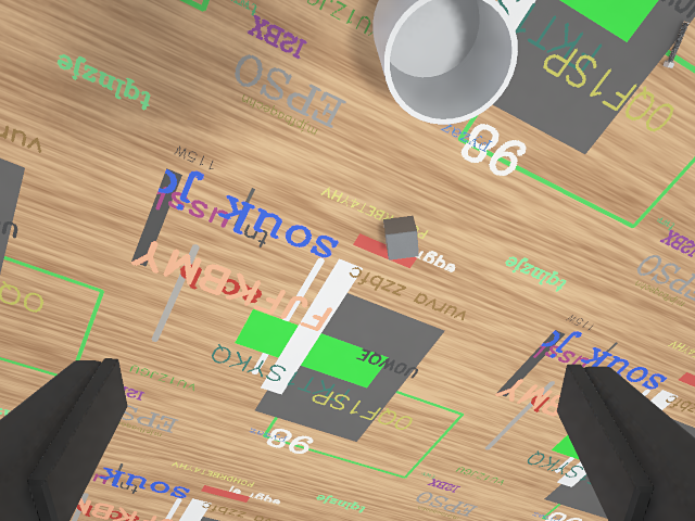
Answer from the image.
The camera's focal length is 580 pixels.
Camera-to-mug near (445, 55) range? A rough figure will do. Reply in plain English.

Looks like 15 inches.

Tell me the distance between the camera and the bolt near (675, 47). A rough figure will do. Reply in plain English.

About 15 inches from the camera.

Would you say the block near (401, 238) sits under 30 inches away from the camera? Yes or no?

Yes.

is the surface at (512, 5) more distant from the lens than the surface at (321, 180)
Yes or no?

No.

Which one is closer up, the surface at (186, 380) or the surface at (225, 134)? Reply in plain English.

The surface at (225, 134) is in front.

